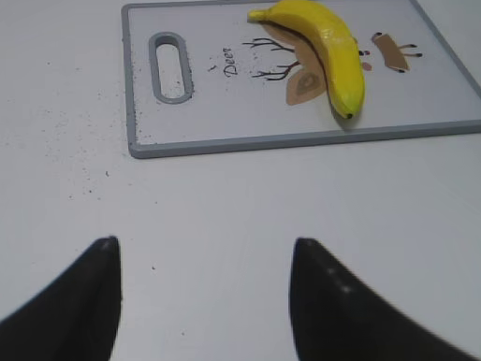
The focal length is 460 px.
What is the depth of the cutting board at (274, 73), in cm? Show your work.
Physical size ~ 35.8 cm
Edges: (126, 81), (462, 64)
Size in the image = sqrt((462 - 126)**2 + (81 - 64)**2) = 336 px
Depth = focal length * physical size / size in the image = 460 * 35.8 / 336 = 49.0 cm
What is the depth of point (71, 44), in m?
0.516
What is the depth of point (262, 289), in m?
0.343
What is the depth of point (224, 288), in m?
0.343
